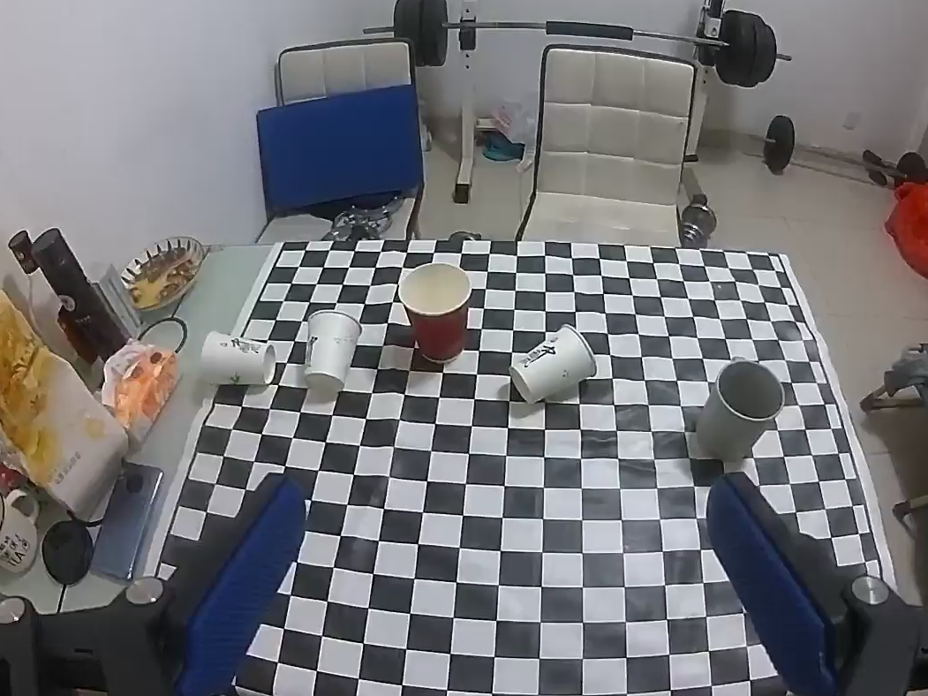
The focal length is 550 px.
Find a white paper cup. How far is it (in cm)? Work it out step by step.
Position in the image: (553, 363)
Edge pixels: (514, 390), (588, 345)
Apparent span = sqrt((588 - 514)^2 + (390 - 345)^2) = 87 px
Physical span ≈ 10.2 cm
Depth = focal length * physical span / apparent span = 550 * 10.2 / 87 = 64.5 cm
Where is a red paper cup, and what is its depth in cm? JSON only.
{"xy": [436, 312], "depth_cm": 61.6}
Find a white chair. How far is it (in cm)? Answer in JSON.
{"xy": [607, 140], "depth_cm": 134.7}
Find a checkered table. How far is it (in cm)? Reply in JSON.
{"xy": [499, 564], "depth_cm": 52.2}
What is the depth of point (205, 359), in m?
0.620
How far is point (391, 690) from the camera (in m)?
0.428
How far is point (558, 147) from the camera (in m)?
1.375
